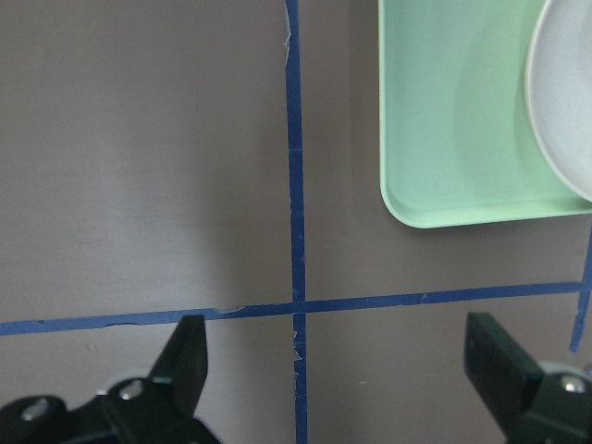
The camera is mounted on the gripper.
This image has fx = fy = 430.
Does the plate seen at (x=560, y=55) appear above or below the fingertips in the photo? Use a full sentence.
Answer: In the photo, the plate seen at (x=560, y=55) is above the fingertips.
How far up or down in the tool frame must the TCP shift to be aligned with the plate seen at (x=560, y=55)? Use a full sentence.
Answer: The up/down offset of the plate seen at (x=560, y=55) from the tool axis, in the end effector's frame, is 12.1 cm up.
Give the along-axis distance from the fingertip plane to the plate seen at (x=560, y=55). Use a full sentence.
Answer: The gripper's remaining advance to be level with the plate seen at (x=560, y=55) is 17.0 cm.
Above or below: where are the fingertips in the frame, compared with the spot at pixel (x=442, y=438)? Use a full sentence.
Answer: In the frame, the fingertips are above the spot at pixel (x=442, y=438).
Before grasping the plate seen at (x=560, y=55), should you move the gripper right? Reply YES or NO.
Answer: YES.
